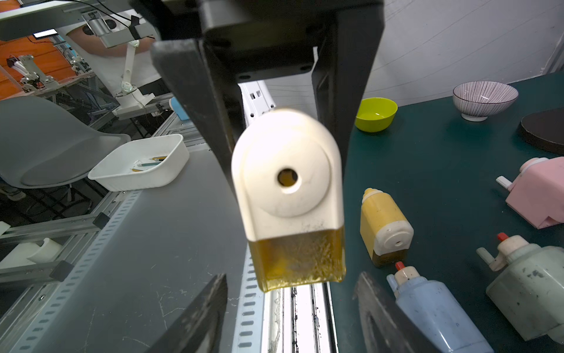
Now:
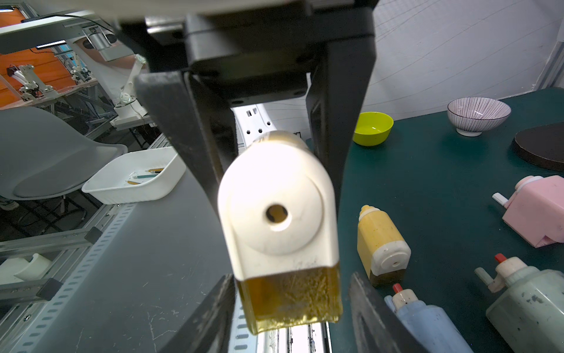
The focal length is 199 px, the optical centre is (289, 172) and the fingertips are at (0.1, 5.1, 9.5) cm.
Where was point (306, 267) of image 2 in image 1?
[313, 230]
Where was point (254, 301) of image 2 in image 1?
[265, 261]
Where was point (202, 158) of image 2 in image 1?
[215, 127]
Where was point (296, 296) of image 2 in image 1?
[303, 260]
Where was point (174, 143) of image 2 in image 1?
[189, 113]
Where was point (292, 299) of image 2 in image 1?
[298, 262]
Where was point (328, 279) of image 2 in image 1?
[333, 244]
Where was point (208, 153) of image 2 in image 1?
[221, 121]
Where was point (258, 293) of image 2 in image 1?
[268, 254]
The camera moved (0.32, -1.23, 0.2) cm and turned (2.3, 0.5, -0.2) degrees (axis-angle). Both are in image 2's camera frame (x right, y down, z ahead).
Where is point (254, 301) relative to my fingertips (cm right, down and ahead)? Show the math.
Match in image 1: (265, 261)
Lens distortion: small
Corrected for the turn = (265, 261) rotated by (-2.3, -0.5, 0.2) degrees = (262, 271)
Parallax in y = 271 − 301 = -30 px
Pixels from centre = 271 − 172 = 99 px
Depth = (focal length × move down − pixels from centre × move ahead) ÷ parallax = (199 × (-1.23) − 99 × 0.2) ÷ (-30) = (-244.77 − 19.8) ÷ (-30) = -264.57 ÷ (-30) = 8.8 cm
Right of the camera ≈ -1.5 cm
Down from the camera ≈ 5.4 cm
Offset = (right, down, depth) − fingertips = (-1.5, 5.4, 8.8) − (0.1, 5.1, 9.5) = (-1.6, 0.3, -0.7) cm
Would the fingertips close on that exact spot? yes
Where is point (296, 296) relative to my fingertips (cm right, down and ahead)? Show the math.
Match in image 1: (303, 260)
Lens distortion: small, but non-square pixels can throw off triangulation
Depth by eye ≈ 8.4 cm
Right of the camera ≈ 0.3 cm
Down from the camera ≈ 4.9 cm
Offset = (right, down, depth) − fingertips = (0.3, 4.9, 8.4) − (0.1, 5.1, 9.5) = (0.2, -0.2, -1.1) cm
Would the fingertips close on that exact spot? yes
